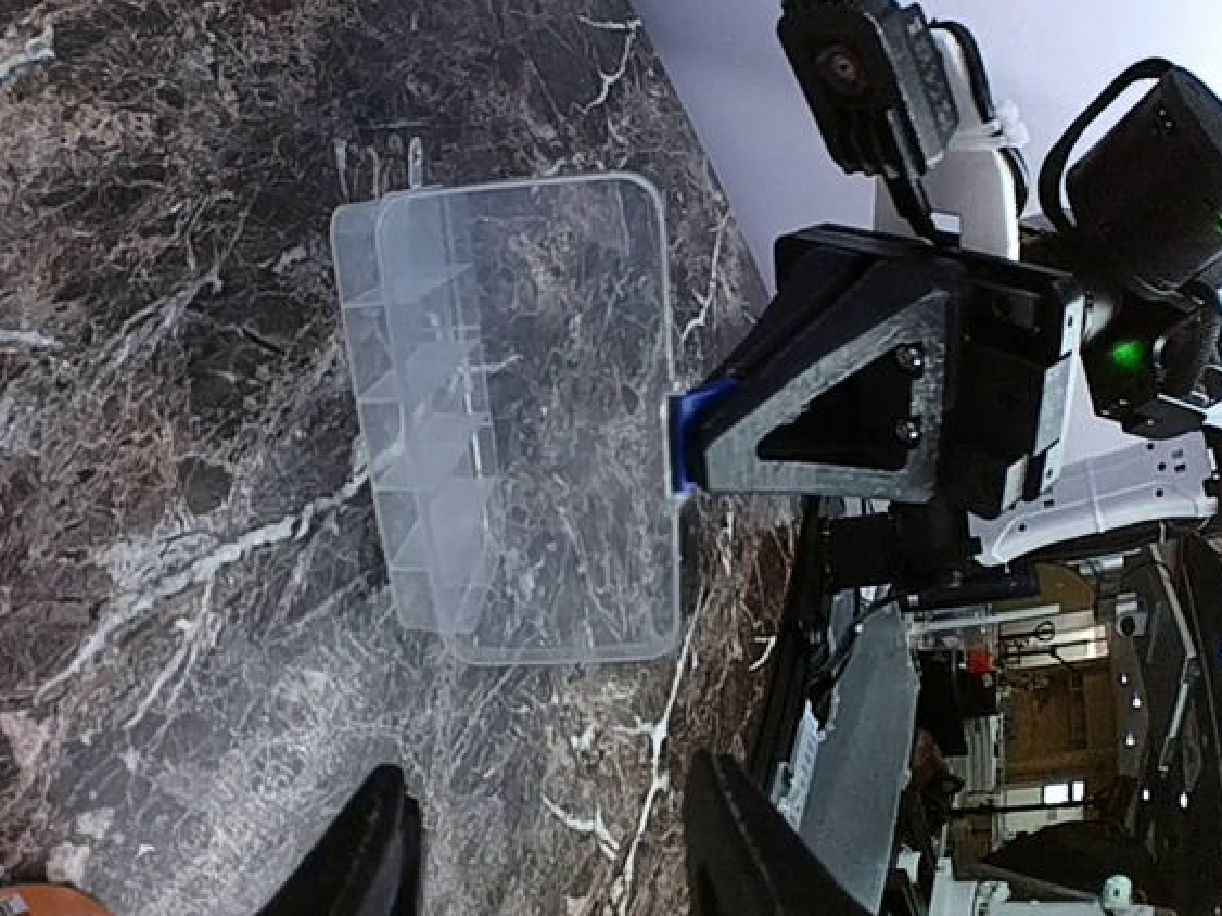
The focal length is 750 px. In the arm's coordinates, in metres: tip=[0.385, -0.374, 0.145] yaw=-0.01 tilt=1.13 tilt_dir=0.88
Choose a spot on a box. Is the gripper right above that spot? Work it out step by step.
Box: at (504, 439)
Spot straight below the gripper: (160, 715)
Gap right in the image ~ 0.040 m
Gap up in the image ~ 0.069 m
Image right, in the arm's axes = (cos(yaw), sin(yaw)) = (cos(-0.01), sin(-0.01)) = (1.000, -0.010)
Image up, in the arm's axes = (-sin(yaw), cos(yaw)) = (0.010, 1.000)
Move = gap right * image right + gap up * image up = 0.040 * (1.000, -0.010) + 0.069 * (0.010, 1.000) = (0.041, 0.069) m
Target = tip + move = (0.385, -0.374) + (0.041, 0.069) = (0.426, -0.305) m
Length of the move = sqrt(0.041**2 + 0.069**2) = 0.080 m
Lined up (within 0.02 m)? 0.080 >= 0.02, so no
